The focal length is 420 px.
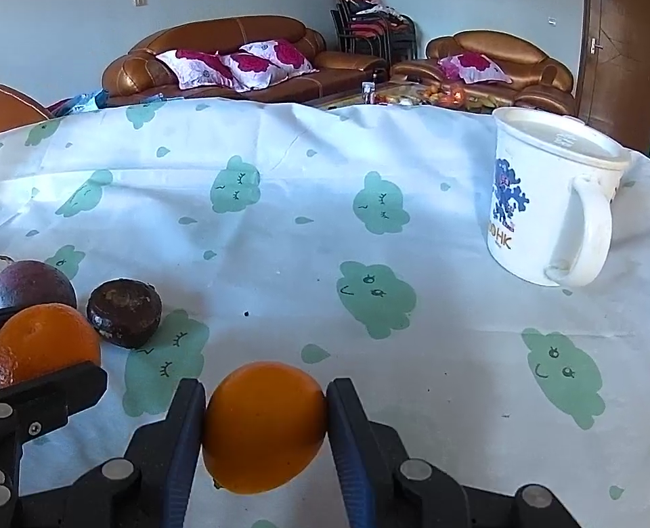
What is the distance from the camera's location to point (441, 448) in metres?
0.157

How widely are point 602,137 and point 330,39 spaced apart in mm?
4361

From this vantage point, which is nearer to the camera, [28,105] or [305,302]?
[305,302]

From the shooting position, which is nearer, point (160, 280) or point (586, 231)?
point (586, 231)

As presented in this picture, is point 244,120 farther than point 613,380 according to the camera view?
Yes

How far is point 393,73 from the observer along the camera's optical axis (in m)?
3.188

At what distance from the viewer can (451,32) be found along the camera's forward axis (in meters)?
3.560

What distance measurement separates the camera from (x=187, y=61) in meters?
2.203

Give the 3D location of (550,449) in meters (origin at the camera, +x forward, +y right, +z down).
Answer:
(0.154, 0.105, 0.080)

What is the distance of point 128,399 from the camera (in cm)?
16.9

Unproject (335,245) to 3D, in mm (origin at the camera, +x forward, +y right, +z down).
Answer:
(281, 7, -12)

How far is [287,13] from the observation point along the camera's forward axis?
3429 millimetres

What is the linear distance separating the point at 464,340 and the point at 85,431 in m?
0.192

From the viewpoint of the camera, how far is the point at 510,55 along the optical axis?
118.44 inches

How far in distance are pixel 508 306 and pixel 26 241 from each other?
367 mm

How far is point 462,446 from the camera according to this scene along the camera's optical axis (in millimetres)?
157

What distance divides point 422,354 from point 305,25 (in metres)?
4.251
